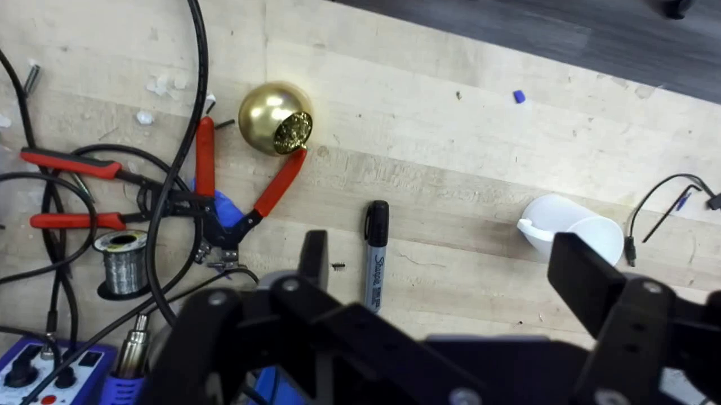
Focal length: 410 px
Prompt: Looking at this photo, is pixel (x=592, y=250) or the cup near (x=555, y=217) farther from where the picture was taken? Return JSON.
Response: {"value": "cup near (x=555, y=217)"}

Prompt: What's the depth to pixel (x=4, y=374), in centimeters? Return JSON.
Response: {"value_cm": 42.1}

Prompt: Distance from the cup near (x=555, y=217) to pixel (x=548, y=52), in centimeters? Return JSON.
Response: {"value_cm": 110.3}

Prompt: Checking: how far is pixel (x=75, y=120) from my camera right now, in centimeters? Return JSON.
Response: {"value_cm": 40.2}

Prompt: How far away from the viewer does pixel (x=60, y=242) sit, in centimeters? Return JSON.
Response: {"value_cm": 43.0}

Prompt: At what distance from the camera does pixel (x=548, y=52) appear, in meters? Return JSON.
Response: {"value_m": 1.330}

